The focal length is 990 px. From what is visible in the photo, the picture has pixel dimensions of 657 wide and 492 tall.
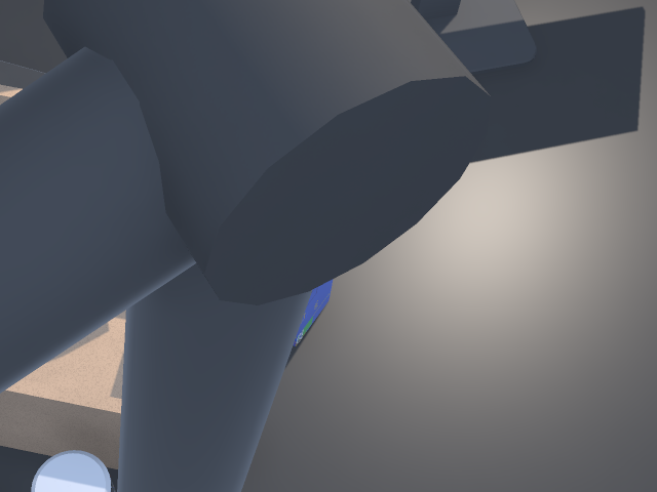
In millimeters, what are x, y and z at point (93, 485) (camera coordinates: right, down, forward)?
(-196, 200, 823)

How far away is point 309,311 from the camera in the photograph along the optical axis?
0.997 meters

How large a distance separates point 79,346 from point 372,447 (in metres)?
0.314

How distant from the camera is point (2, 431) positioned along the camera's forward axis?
2.987 feet

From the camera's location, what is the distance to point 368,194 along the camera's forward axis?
285 millimetres

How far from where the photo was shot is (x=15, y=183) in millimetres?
268

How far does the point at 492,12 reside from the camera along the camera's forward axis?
1271mm

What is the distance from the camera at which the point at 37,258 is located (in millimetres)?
271

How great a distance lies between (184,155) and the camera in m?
0.257

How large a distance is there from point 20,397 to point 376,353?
1.237 ft

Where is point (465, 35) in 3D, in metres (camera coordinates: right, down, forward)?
(0.171, -0.263, 1.249)

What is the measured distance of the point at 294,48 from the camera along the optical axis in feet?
0.812

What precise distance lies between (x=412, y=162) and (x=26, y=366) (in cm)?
13.0

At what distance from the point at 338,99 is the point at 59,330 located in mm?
112

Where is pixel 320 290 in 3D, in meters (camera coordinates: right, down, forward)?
(-0.008, 0.045, 0.993)

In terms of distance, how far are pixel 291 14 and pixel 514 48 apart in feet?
3.402

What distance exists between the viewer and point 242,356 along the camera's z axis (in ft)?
1.250

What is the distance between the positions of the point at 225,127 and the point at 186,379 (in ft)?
0.575
